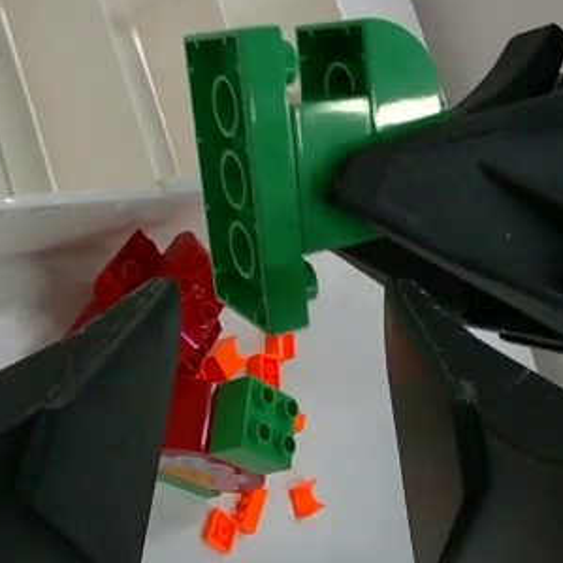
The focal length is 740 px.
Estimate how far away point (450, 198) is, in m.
0.163
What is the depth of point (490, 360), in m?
0.098
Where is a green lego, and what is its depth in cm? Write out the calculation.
Pixel: (255, 415)
Edge pixels: (248, 469), (261, 380)
Apparent span = √((261 - 248)² + (469 - 380)²) = 90 px
True span ≈ 3.8 cm
Depth = focal length × true span / apparent span = 740 × 3.8 / 90 = 31.2 cm
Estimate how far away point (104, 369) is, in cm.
9.5
